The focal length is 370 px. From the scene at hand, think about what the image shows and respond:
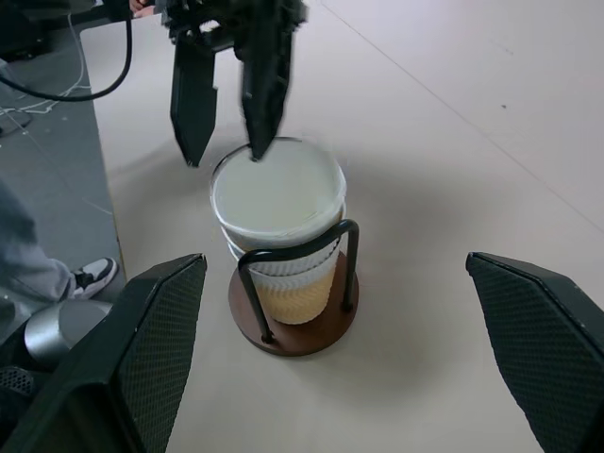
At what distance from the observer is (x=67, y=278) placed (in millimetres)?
1024

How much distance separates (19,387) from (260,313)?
27.4 cm

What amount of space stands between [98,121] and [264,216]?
374 mm

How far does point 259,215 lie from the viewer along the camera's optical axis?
0.193 metres

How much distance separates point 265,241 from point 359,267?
6.00 inches

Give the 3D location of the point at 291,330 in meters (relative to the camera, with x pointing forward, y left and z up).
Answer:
(0.282, 0.004, -0.075)

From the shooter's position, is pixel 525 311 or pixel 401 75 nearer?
pixel 525 311

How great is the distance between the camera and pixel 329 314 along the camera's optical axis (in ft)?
0.946

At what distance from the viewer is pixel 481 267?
0.097 metres

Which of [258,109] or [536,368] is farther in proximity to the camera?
[258,109]

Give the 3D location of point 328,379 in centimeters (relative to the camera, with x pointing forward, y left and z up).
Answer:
(26.9, -2.3, -10.7)

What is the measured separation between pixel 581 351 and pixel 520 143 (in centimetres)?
40.5

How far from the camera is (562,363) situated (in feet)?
0.217

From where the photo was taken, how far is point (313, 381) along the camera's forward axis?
268 millimetres

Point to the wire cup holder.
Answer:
(293,331)

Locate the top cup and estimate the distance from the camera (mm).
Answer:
(277,192), 200 mm

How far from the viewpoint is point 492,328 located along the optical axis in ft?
0.302

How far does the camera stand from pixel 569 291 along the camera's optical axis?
0.238 ft

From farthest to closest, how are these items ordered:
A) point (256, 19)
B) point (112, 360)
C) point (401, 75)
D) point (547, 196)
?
1. point (401, 75)
2. point (547, 196)
3. point (256, 19)
4. point (112, 360)
